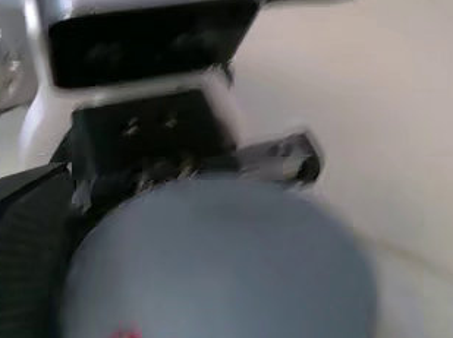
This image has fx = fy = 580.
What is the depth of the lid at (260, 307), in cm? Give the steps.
Real span ≈ 4.5 cm
Edges: (62, 307), (376, 307)
Span in pixels = 376 - 62 = 314 px
Distance from the camera = focal length · real span / span in pixels = 580 · 4.5 / 314 = 8.3 cm
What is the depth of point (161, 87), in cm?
14.7
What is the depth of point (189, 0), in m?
0.10
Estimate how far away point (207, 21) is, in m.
0.11
